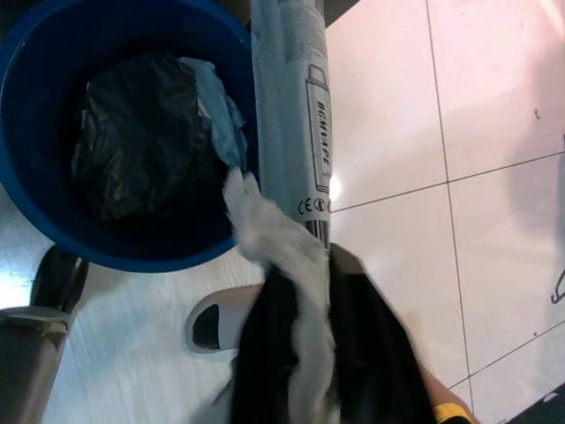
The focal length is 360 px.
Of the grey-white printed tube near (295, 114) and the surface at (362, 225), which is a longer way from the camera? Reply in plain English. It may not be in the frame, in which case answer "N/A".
the surface at (362, 225)
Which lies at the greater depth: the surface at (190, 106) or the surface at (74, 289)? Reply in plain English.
That's the surface at (74, 289).
